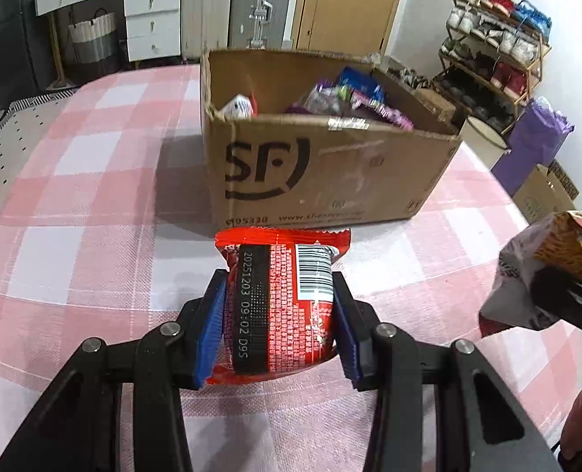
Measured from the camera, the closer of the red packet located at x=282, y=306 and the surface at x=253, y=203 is the red packet located at x=282, y=306.
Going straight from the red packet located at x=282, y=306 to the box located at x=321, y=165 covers 13 cm.
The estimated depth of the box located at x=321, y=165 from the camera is 20 cm.
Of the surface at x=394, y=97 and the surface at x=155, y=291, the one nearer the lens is the surface at x=155, y=291.
